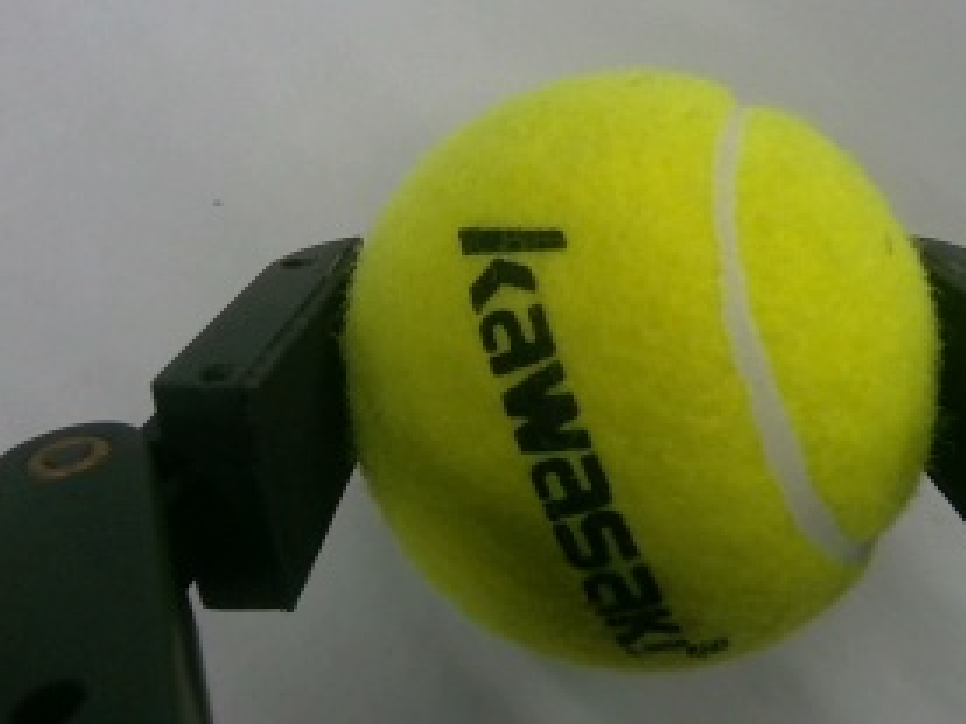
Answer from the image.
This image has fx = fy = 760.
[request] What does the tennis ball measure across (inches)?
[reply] 2.4 in
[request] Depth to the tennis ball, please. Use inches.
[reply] 2.6 in
